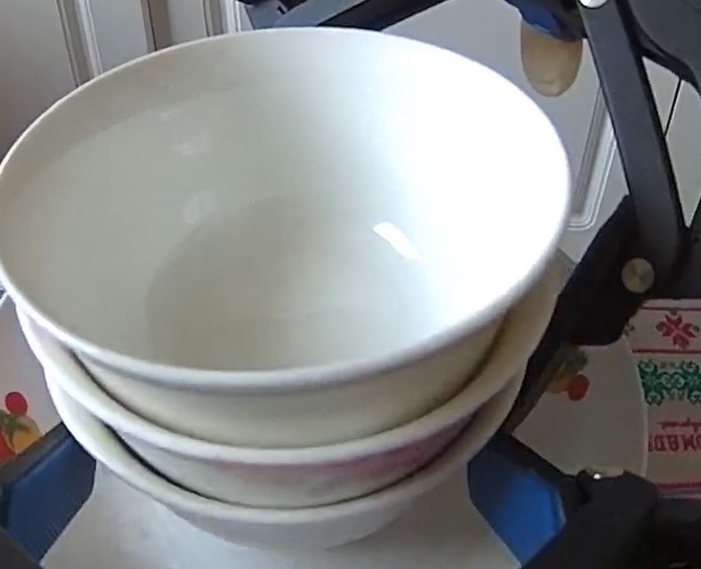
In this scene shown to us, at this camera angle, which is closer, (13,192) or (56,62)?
(13,192)

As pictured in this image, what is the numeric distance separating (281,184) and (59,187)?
53 millimetres

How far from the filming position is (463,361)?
10.2 cm

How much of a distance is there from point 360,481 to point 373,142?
0.09m

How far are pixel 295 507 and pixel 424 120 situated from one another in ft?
0.30

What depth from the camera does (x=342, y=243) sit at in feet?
0.54

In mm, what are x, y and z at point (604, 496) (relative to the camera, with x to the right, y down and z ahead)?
(37, 31, 95)

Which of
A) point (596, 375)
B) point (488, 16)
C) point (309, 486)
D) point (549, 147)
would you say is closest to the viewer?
point (309, 486)

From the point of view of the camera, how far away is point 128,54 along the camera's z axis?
0.71m

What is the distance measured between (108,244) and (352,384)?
0.07 m

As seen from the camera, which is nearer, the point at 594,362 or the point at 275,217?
the point at 275,217

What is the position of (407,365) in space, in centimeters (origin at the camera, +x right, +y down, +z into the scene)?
(0.7, 1.1, 9.2)

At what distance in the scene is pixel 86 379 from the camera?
0.10 metres

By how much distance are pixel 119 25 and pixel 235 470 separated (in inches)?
27.42

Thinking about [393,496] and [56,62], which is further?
[56,62]

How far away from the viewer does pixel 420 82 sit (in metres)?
0.15

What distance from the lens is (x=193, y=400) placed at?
3.69 inches

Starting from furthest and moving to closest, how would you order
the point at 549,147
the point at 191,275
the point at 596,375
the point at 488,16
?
the point at 488,16 → the point at 596,375 → the point at 191,275 → the point at 549,147

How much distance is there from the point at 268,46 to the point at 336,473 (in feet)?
0.34

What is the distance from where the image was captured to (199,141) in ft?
0.52

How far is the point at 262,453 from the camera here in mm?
95

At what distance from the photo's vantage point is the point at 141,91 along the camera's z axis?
15.0 centimetres

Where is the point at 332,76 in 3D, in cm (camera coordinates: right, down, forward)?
(-0.4, -4.8, 16.0)
